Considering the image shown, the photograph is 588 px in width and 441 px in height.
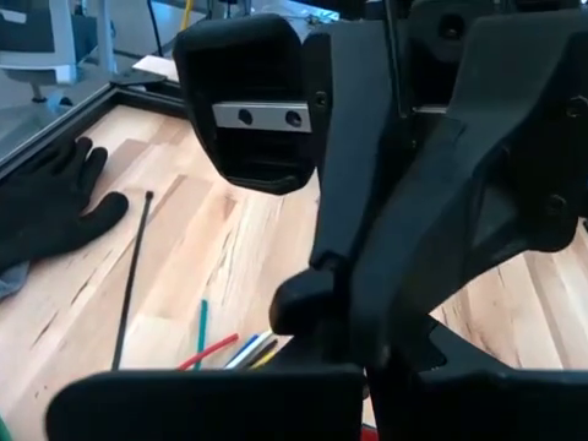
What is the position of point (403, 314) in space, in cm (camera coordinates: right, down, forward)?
(1.9, 1.6, 6.6)

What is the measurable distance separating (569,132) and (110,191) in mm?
451

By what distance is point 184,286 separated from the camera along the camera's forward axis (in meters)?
0.374

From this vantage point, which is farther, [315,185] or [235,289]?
[315,185]

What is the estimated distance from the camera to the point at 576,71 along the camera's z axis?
0.264 feet

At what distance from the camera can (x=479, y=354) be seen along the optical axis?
61mm

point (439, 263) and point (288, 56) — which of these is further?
point (288, 56)

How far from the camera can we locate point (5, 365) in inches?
11.83

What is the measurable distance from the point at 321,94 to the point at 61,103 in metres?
2.082

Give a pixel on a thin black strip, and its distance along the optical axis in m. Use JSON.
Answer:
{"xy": [131, 276], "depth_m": 0.374}

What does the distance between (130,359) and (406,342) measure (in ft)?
0.992

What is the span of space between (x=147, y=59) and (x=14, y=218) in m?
0.430

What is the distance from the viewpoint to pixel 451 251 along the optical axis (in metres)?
0.069

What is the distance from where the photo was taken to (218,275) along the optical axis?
0.390 metres

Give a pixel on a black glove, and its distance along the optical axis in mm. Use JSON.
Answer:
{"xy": [42, 214], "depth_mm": 394}

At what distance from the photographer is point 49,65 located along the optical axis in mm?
1411

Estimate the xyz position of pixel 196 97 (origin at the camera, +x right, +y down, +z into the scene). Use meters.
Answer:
(-0.034, -0.043, 0.143)

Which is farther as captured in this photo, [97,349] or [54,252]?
[54,252]

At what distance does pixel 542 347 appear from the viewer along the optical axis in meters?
0.379
